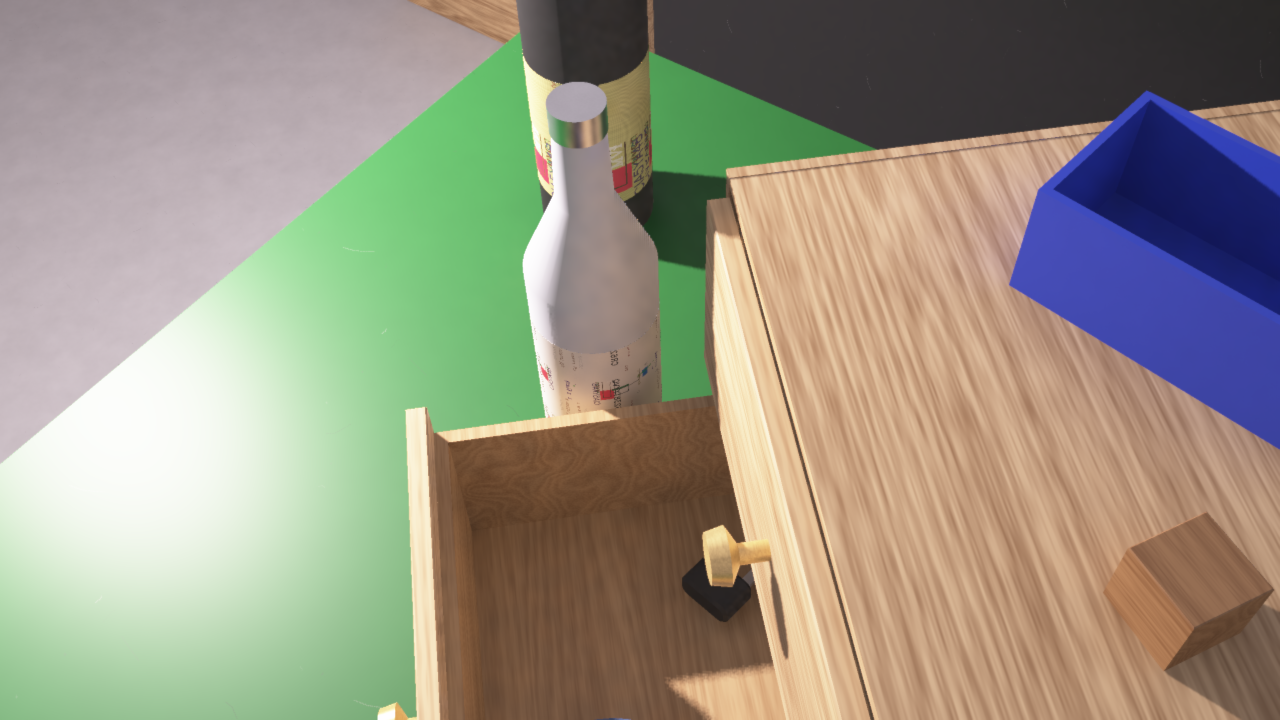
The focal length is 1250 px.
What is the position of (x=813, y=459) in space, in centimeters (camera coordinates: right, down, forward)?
(7.0, 4.0, 50.3)

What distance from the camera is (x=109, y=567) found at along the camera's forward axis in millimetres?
800

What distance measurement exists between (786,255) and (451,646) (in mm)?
264

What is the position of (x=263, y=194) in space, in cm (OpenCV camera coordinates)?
(-69.3, -30.5, 229.1)

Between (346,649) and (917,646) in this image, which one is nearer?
(917,646)

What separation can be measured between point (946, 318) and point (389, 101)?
2055 millimetres

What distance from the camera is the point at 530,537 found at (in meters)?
0.793

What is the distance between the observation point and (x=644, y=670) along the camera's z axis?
73.6 centimetres

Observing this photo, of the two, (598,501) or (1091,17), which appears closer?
(598,501)

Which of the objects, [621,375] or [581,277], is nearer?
[581,277]

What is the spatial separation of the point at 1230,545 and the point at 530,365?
0.541 meters

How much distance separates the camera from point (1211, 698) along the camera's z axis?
437mm

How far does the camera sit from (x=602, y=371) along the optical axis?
28.26 inches

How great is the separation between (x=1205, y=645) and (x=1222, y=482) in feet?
0.255

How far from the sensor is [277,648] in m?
0.762

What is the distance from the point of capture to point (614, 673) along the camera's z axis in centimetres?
73.5

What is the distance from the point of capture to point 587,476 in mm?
768
